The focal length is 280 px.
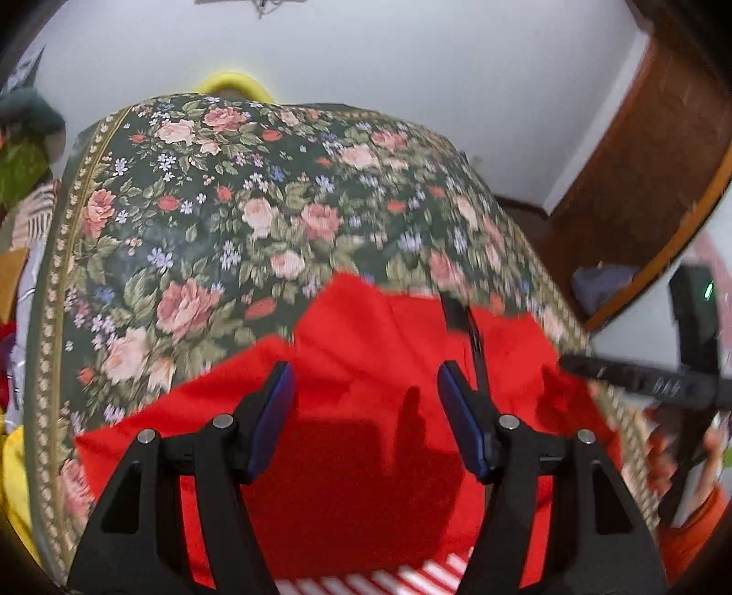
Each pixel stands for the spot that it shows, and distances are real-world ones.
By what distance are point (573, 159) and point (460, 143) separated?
40.04 inches

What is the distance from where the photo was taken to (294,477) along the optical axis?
0.442 ft

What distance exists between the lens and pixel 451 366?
0.350 feet

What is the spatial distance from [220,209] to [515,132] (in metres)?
1.623

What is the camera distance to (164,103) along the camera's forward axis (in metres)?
0.250

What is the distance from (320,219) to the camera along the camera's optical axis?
306mm

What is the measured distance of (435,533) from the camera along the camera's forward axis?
119 mm

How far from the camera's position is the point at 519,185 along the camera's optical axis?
1.603 metres

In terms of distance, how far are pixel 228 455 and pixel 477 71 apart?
146.9 centimetres

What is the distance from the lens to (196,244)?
0.782 feet

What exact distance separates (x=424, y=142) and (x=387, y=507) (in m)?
0.493

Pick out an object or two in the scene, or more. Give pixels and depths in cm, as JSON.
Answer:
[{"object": "floral bedspread", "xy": [220, 220], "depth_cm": 25.6}, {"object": "red jacket", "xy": [366, 440], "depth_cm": 15.1}]

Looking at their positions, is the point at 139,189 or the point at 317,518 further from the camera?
the point at 139,189

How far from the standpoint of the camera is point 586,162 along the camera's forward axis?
4.403 feet

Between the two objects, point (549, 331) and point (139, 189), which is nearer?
point (139, 189)

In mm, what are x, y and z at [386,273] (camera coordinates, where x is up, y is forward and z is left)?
(23, 275, -19)

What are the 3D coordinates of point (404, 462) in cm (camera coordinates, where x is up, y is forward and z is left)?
(-9.7, 14.5, -2.2)

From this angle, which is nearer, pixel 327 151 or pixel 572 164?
pixel 327 151
